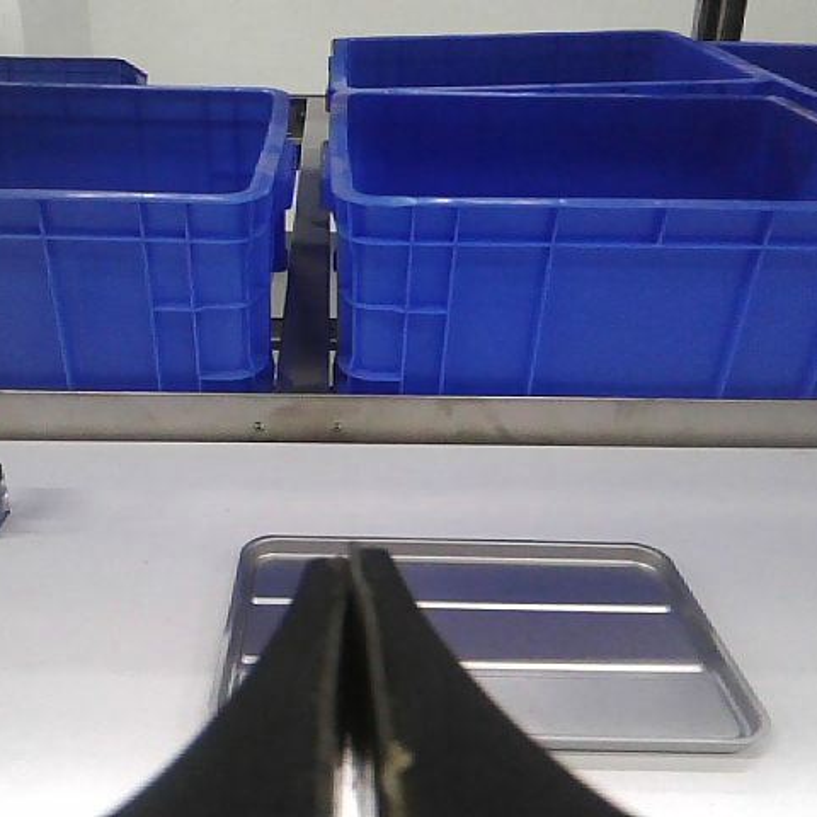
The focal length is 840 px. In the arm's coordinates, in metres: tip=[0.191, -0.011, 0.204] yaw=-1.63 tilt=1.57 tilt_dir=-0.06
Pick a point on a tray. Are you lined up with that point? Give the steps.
Tray: pixel (586, 637)
Where the gripper would land if lowered vertically: below the image
Gap right in the image ≈ 0.121 m
Gap up in the image ≈ 0.248 m
Image right, in the arm's axes = (cos(yaw), sin(yaw)) = (cos(-1.63), sin(-1.63)) = (-0.059, -0.998)
Image up, in the arm's axes = (-sin(yaw), cos(yaw)) = (0.998, -0.059)
Move = gap right · image right + gap up · image up = 0.121 · (-0.059, -0.998) + 0.248 · (0.998, -0.059) = (0.240, -0.135) m
New position = tip + move = (0.191, -0.011) + (0.240, -0.135) = (0.431, -0.146) m
Length of the move = √(0.240² + (-0.135)²) = 0.275 m
Lined up (within 0.02 m)? 0.275 ≥ 0.02, so no
